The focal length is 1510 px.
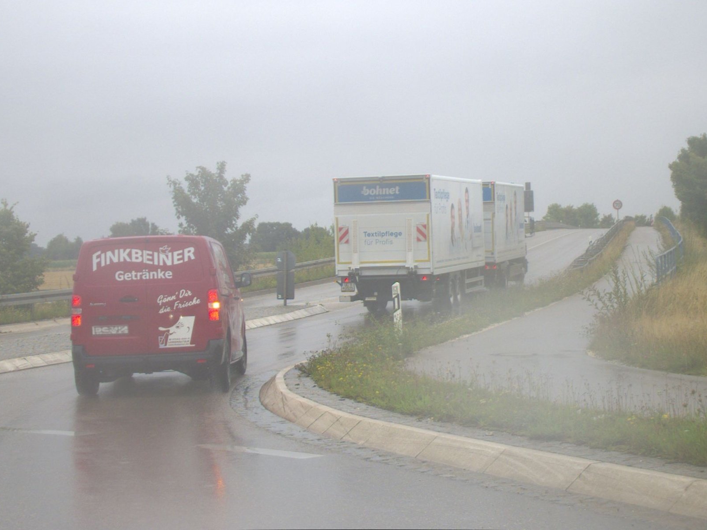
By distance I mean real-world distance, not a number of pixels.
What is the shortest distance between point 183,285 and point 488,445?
7269mm

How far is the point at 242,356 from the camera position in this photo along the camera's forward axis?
18.4 metres

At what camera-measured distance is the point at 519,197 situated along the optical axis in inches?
1932

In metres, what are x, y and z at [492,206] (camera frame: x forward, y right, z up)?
(44.16, 4.06, 1.71)

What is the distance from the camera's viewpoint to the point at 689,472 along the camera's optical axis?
9170 mm

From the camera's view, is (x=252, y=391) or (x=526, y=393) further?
(x=252, y=391)

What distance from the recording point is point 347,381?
52.6 feet

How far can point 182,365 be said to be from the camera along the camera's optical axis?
17448mm

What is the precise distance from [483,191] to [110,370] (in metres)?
26.4

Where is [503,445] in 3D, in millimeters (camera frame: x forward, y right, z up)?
(11240, 1117, -1330)

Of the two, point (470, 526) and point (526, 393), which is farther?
point (526, 393)

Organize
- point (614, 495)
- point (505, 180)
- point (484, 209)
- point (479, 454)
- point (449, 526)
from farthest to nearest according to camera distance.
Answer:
1. point (505, 180)
2. point (484, 209)
3. point (479, 454)
4. point (614, 495)
5. point (449, 526)

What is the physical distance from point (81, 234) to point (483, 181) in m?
26.4

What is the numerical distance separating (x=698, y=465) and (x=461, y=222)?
2840 centimetres

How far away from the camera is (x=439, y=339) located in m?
21.8

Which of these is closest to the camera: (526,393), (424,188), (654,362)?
(526,393)

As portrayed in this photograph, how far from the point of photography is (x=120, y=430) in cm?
1740

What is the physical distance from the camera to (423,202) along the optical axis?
37.7 meters

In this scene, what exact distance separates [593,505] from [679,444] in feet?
2.88

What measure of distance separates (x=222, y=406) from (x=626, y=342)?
18.2 feet

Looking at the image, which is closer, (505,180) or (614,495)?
(614,495)

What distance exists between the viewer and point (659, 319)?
22.5m

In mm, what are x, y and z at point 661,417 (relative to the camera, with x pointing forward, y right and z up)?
(10968, 2233, -1098)
